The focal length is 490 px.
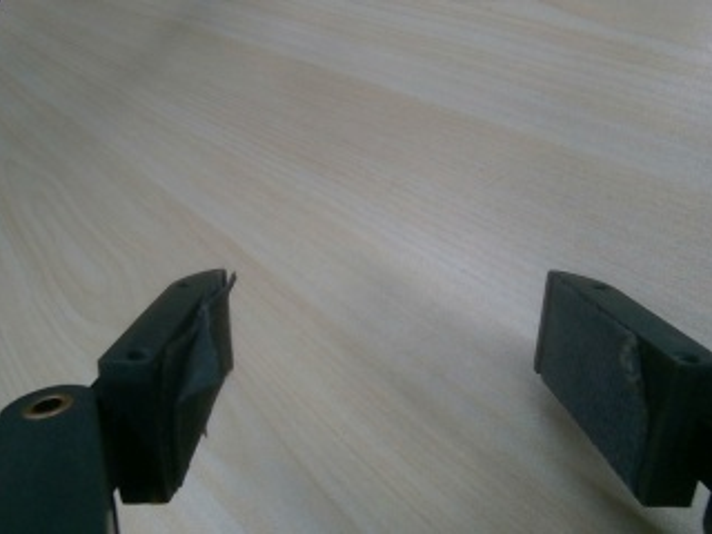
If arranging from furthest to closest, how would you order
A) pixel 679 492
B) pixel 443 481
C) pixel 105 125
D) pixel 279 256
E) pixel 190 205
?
pixel 105 125
pixel 190 205
pixel 279 256
pixel 443 481
pixel 679 492

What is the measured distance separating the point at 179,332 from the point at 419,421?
7.4 centimetres

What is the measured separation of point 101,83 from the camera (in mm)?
273

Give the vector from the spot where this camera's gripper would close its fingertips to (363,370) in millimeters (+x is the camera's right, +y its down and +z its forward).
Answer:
(-3, 23, 25)

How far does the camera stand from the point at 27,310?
207 millimetres

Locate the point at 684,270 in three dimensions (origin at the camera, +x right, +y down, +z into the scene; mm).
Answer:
(79, 1, 119)

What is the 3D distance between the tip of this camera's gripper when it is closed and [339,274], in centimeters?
4.4

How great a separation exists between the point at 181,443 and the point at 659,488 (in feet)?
0.233

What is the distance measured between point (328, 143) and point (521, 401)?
0.114 m

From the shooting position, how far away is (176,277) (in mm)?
181

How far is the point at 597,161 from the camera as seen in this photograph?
14.0 centimetres

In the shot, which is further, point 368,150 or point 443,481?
point 368,150

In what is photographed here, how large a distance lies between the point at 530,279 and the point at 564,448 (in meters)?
0.043

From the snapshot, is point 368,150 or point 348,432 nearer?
point 348,432

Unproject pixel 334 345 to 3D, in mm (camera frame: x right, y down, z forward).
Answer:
(-6, 24, 145)

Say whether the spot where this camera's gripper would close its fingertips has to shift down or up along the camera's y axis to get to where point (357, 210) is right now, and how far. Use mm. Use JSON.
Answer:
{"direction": "up", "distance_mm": 26}

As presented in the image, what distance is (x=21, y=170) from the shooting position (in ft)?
0.869

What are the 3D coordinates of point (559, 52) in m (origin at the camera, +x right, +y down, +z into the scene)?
(0.067, -0.071, 0.162)

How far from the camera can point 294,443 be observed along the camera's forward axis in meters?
0.136

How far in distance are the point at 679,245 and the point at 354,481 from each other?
101 millimetres

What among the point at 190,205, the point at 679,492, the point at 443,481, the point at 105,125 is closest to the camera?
the point at 679,492

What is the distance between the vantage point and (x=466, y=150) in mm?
158

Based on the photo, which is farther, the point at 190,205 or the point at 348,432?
the point at 190,205

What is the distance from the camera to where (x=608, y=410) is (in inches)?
3.09

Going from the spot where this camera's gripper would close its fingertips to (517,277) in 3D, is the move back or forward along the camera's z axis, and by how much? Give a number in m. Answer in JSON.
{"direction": "forward", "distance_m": 0.021}

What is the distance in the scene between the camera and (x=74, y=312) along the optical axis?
0.195 meters

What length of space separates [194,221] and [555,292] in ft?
0.473
